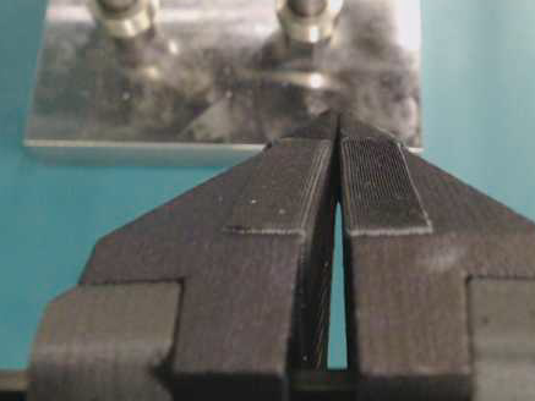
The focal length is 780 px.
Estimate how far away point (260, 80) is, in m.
0.302
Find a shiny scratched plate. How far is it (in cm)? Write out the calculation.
Position in the image: (216, 86)
Opposite edges: (43, 40), (419, 51)
Size in the image = √((419 − 43)² + (51 − 40)²) = 376 px
Physical size ≈ 14.8 cm
Depth = focal length × physical size ÷ size in the image = 780 × 14.8 ÷ 376 = 30.7 cm
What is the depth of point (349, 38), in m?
0.312
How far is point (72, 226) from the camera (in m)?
0.297
